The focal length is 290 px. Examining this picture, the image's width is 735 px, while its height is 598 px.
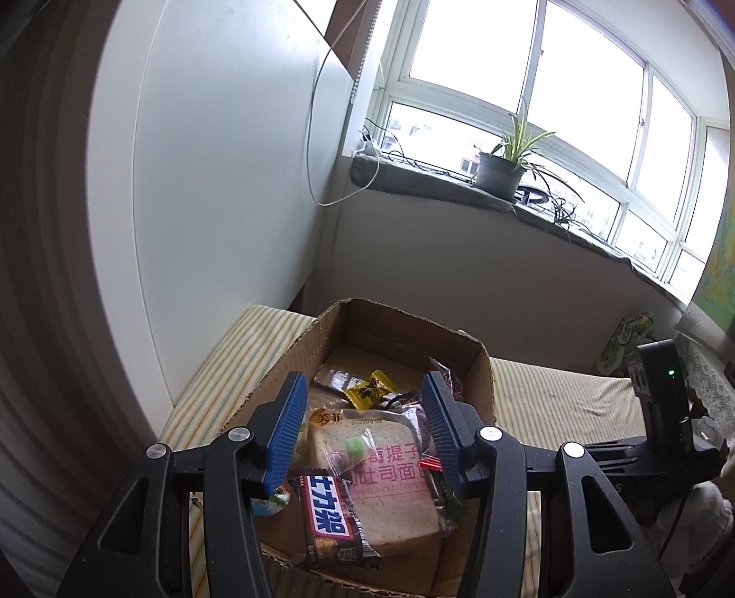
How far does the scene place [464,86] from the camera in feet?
3.736

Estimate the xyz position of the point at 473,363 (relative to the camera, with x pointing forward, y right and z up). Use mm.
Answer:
(305, 118, -72)

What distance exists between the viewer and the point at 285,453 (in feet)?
0.265

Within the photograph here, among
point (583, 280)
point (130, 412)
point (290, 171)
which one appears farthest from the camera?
point (583, 280)

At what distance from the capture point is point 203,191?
200 millimetres

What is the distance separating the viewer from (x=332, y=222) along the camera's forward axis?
75.2cm

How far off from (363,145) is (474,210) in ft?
1.464

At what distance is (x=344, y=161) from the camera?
0.672 m

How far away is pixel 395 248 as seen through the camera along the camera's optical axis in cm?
76.5

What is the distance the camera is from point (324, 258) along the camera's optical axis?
80.3 cm

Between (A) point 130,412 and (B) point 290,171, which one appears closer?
(A) point 130,412

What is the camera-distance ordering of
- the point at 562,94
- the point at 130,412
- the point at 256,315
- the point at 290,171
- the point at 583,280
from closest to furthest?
the point at 130,412 → the point at 256,315 → the point at 290,171 → the point at 583,280 → the point at 562,94

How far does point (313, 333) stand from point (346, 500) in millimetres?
161

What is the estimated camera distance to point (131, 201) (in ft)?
0.389

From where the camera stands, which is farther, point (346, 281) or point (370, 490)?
point (346, 281)

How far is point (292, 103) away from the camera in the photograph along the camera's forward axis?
12.09 inches

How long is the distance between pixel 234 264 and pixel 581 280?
0.935 m

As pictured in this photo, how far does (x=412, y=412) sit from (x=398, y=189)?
60.5cm

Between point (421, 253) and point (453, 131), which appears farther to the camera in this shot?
point (453, 131)

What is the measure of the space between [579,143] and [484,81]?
652 mm

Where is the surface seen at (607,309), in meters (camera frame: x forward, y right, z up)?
(0.781, 0.857, -0.033)

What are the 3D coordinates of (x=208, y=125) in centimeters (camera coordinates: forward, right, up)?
(17.0, -12.1, 13.4)

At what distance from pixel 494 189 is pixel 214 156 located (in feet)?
2.480
